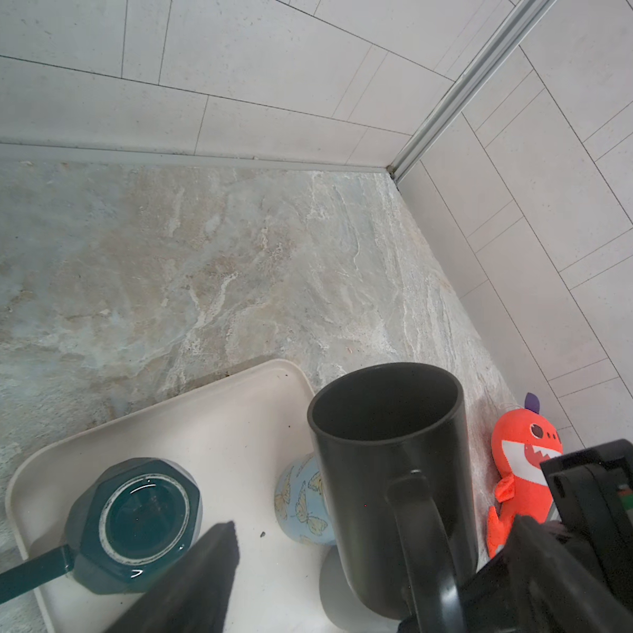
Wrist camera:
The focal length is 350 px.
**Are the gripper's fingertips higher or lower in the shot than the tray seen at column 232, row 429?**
lower

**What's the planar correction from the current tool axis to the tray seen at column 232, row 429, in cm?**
left 13.9 centimeters, down 16.0 centimeters

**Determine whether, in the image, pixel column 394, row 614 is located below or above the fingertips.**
below

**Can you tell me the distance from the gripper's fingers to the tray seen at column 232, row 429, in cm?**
31.4 centimeters

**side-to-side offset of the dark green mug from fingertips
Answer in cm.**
left 13.8 centimeters

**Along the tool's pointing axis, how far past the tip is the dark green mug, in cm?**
8.4 centimeters

